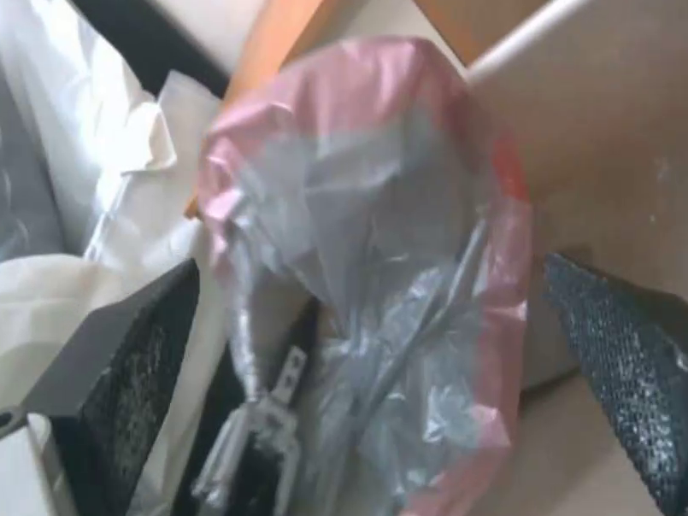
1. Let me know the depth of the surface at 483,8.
440 millimetres.
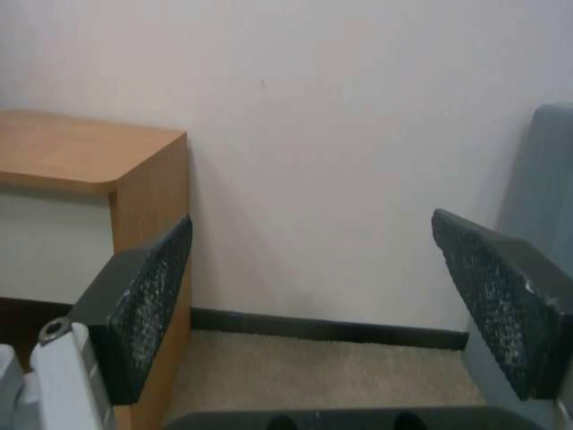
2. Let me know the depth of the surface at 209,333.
863 millimetres.
